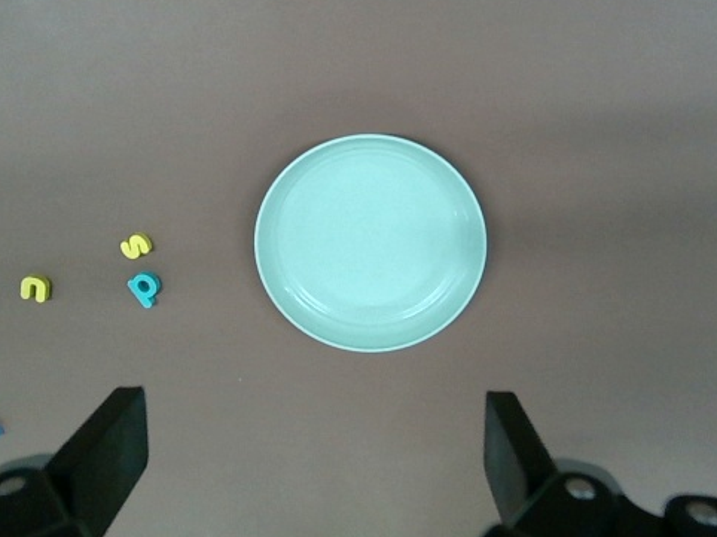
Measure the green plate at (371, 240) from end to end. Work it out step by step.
Physical size: about 19.8 cm
Edges: (255, 243), (485, 243)
Size in the image = 485 - 255 = 230 px
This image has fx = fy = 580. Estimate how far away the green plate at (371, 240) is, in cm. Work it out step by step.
Distance from the camera = focal length * physical size / size in the image = 580 * 19.8 / 230 = 49.9 cm
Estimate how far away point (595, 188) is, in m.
0.497
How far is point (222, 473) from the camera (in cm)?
59.1
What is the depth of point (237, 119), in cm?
49.3
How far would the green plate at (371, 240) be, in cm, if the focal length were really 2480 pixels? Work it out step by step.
Distance from the camera = focal length * physical size / size in the image = 2480 * 19.8 / 230 = 213.5 cm
